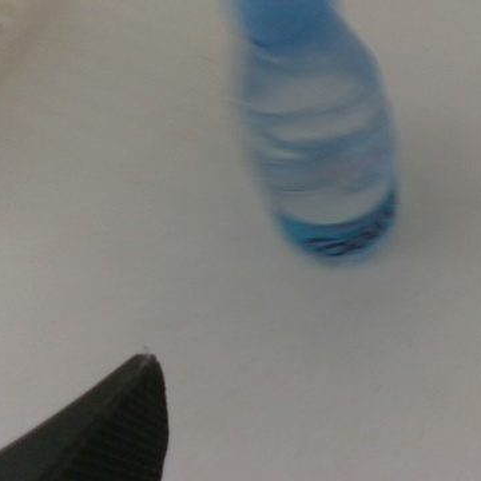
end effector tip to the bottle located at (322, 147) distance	125 millimeters
